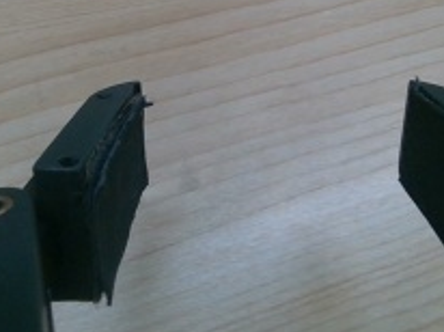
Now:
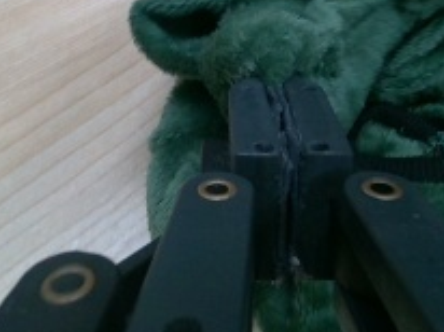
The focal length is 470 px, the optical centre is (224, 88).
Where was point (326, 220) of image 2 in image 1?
on the gripper
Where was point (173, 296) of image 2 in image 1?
on the gripper
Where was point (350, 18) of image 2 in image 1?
moved
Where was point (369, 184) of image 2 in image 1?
on the gripper
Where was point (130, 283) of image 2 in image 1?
on the gripper
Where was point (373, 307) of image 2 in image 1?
on the gripper
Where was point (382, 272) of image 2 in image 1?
on the gripper
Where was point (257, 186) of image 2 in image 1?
on the gripper
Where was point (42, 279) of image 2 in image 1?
on the gripper
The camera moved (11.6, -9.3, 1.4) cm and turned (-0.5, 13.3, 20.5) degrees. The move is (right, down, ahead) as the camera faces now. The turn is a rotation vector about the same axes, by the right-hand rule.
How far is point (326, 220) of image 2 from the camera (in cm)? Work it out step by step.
Match in image 1: it moves with the camera, so can't triangulate
Depth by eye ~ 8.0 cm
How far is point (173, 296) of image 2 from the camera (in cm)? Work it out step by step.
Match in image 1: it moves with the camera, so can't triangulate
Depth by eye ~ 5.2 cm
